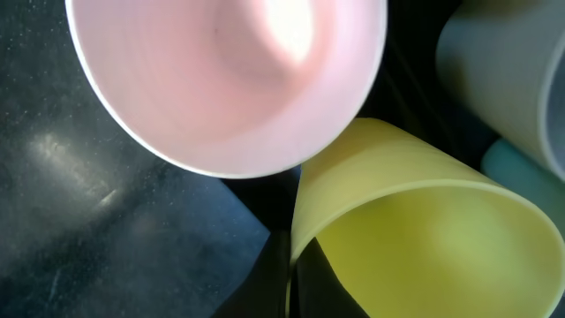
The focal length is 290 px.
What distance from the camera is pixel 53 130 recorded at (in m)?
0.175

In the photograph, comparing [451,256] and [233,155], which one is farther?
[451,256]

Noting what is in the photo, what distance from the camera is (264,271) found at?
0.237ft

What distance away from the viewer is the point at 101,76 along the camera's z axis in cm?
7.2

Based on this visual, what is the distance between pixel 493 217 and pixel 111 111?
0.421 ft

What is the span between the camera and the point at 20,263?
216 mm

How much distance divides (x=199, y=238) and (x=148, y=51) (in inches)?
5.72

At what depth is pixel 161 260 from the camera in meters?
0.212

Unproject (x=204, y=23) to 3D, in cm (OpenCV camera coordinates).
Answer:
(-3.3, -6.3, 13.2)

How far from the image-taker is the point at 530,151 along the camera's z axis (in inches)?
3.56

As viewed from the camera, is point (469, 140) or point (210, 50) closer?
point (210, 50)

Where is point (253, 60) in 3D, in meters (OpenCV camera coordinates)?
(-0.012, -0.051, 0.148)

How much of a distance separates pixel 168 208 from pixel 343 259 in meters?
0.122

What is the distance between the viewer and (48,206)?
196 mm

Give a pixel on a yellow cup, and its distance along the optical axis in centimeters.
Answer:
[415, 238], 13.5 centimeters

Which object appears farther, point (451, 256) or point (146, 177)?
point (146, 177)

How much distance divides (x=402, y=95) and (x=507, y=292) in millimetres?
102

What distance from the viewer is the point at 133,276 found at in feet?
0.716

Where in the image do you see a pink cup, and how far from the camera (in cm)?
[230, 80], 13.7 cm
